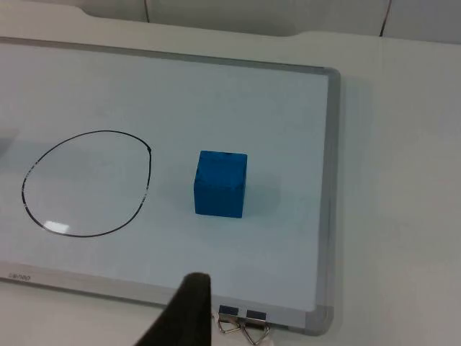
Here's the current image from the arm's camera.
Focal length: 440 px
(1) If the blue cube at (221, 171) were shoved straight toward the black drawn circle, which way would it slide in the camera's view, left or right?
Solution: left
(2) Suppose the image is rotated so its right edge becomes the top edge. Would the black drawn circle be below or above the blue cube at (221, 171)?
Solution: below
